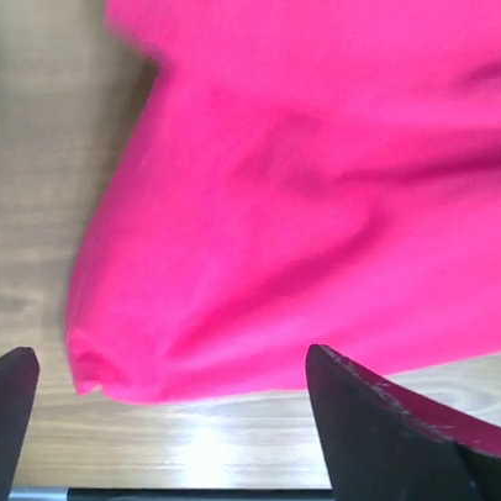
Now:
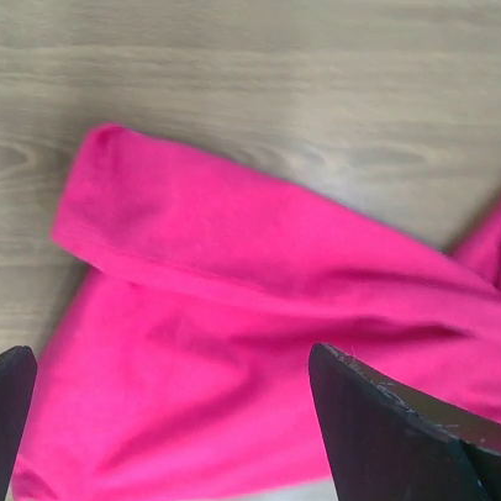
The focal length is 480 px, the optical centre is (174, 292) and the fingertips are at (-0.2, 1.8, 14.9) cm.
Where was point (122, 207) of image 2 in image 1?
out of view
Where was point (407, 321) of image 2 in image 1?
out of view
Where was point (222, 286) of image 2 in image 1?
[335, 91]
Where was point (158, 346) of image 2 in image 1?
[249, 183]
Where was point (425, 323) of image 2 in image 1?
out of view
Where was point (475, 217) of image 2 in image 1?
out of view
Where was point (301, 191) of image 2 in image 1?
out of view
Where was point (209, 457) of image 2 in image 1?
[310, 330]
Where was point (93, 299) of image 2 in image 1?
[162, 119]
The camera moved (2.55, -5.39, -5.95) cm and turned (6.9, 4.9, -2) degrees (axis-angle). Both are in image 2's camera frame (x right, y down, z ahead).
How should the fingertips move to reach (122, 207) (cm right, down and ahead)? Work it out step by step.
Same point in image 1: out of view, so can't triangulate
Estimated depth ≈ 25.9 cm
Right of the camera = (x − centre x) × depth ÷ focal length = (122 − 174) × 25.9 ÷ 480 = -2.8 cm
Down from the camera = (y − centre y) × depth ÷ focal length = (207 − 292) × 25.9 ÷ 480 = -4.6 cm
Offset = (right, down, depth) − fingertips = (-2.8, -4.6, 25.9) − (-0.2, 1.8, 14.9) = (-2.6, -6.4, 11.0) cm
Between the fingers? no
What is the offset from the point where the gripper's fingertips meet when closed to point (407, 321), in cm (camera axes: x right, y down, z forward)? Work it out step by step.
Same point in image 1: out of view, so can't triangulate
Estimated depth ≈ 28.0 cm
Right of the camera ≈ 13.8 cm
Down from the camera ≈ 1.7 cm
Offset = (right, down, depth) − fingertips = (13.8, 1.7, 28.0) − (-0.2, 1.8, 14.9) = (14.0, -0.1, 13.1) cm
Between the fingers? no
